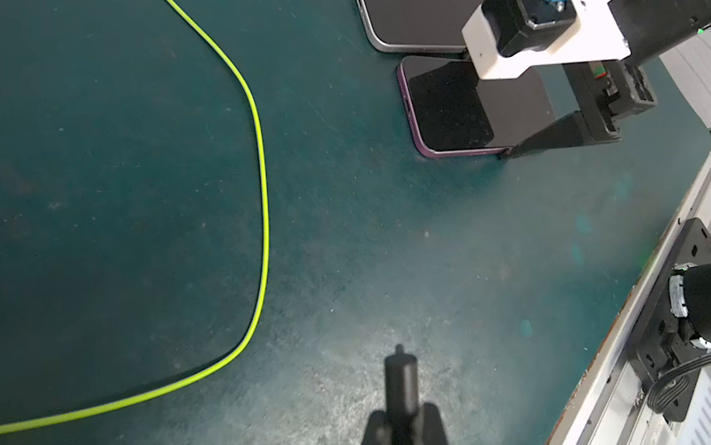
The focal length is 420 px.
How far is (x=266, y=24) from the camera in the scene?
0.25 meters

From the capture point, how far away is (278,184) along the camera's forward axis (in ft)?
0.76

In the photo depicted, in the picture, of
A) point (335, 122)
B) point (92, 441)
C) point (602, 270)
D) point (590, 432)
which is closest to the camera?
point (92, 441)

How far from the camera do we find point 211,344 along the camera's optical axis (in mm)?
200

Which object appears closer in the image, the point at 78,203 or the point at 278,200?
the point at 78,203

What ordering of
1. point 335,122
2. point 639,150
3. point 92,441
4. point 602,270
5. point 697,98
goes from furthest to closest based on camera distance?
1. point 697,98
2. point 639,150
3. point 602,270
4. point 335,122
5. point 92,441

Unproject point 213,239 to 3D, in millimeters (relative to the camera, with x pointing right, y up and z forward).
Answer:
(-67, -7, 211)

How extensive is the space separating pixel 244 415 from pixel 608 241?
31.2cm

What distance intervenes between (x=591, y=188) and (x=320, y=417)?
290 mm

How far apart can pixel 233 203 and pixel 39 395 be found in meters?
0.10

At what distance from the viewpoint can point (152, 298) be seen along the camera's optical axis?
0.20m

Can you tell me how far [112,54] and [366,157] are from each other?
13.9cm

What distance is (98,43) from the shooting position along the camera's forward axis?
21.2 cm

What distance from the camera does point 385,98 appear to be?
0.28 m

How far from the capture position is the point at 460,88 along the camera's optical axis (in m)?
0.31

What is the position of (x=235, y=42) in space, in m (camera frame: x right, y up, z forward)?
(-0.067, 0.097, 0.242)

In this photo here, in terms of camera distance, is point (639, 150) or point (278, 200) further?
point (639, 150)

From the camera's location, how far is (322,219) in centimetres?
23.8

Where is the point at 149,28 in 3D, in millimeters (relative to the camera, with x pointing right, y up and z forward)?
(-105, 95, 224)

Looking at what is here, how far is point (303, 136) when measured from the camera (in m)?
0.25

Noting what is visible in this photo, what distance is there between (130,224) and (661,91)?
55.2cm

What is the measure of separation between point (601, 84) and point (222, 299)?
0.23 meters

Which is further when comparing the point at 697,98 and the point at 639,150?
the point at 697,98
